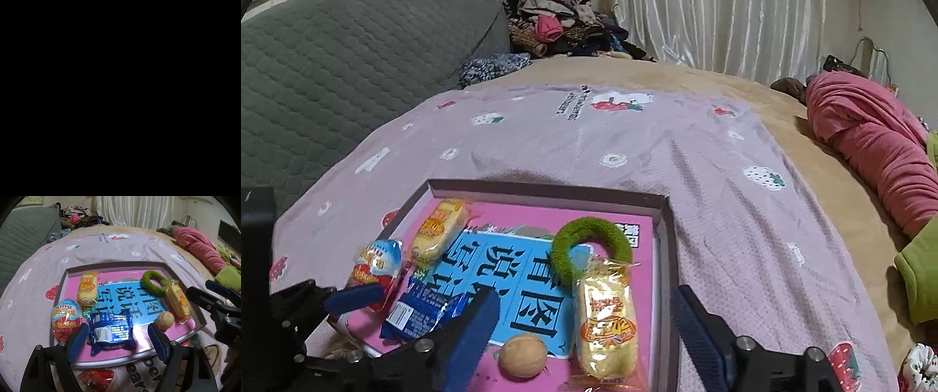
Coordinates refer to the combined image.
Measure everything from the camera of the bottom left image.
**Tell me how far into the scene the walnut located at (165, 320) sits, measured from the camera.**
It's roughly 5.6in from the lens.

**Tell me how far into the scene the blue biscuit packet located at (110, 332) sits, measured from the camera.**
It's roughly 5.1in from the lens.

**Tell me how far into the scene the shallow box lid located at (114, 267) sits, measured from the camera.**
It's roughly 9.8in from the lens.

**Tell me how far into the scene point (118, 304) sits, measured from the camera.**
It's roughly 7.4in from the lens.

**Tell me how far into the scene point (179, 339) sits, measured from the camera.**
It's roughly 5.6in from the lens.

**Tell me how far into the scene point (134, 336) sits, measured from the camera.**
It's roughly 5.9in from the lens.

